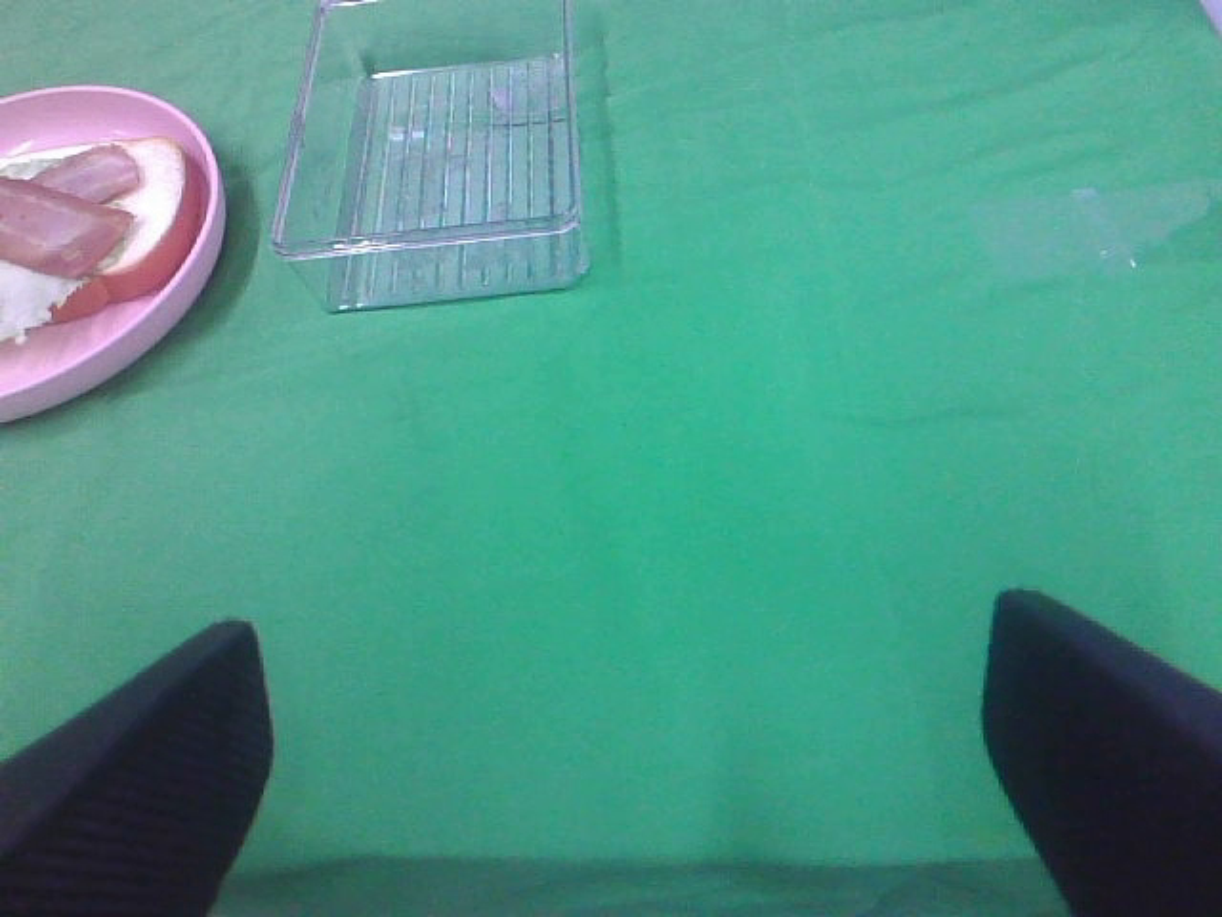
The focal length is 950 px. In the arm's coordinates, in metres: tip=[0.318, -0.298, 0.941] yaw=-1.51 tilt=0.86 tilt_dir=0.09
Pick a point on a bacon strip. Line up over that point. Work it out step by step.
Bacon strip: at (58, 234)
Spot straight below the gripper: (617, 838)
Error right in the image: about -0.250 m
Error up in the image: about 0.255 m
Image right, in the arm's axes = (cos(yaw), sin(yaw)) = (cos(-1.51), sin(-1.51)) = (0.061, -0.998)
Image up, in the arm's axes = (-sin(yaw), cos(yaw)) = (0.998, 0.061)
Move = error right * image right + error up * image up = -0.250 * (0.061, -0.998) + 0.255 * (0.998, 0.061) = (0.239, 0.265) m
Goal = tip + move = (0.318, -0.298) + (0.239, 0.265) = (0.557, -0.033) m
Distance to move = sqrt(0.239^2 + 0.265^2) = 0.357 m
Already lined up (within 0.02 m)? 0.357 >= 0.02, so no
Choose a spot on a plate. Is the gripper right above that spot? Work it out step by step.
Plate: at (69, 358)
Spot straight below the gripper: (617, 838)
Error right in the image: about -0.240 m
Error up in the image: about 0.200 m
Image right, in the arm's axes = (cos(yaw), sin(yaw)) = (cos(-1.51), sin(-1.51)) = (0.061, -0.998)
Image up, in the arm's axes = (-sin(yaw), cos(yaw)) = (0.998, 0.061)
Move = error right * image right + error up * image up = -0.240 * (0.061, -0.998) + 0.200 * (0.998, 0.061) = (0.185, 0.252) m
Goal = tip + move = (0.318, -0.298) + (0.185, 0.252) = (0.503, -0.046) m
Distance to move = sqrt(0.185^2 + 0.252^2) = 0.313 m
Lined up (within 0.02 m)? 0.313 >= 0.02, so no
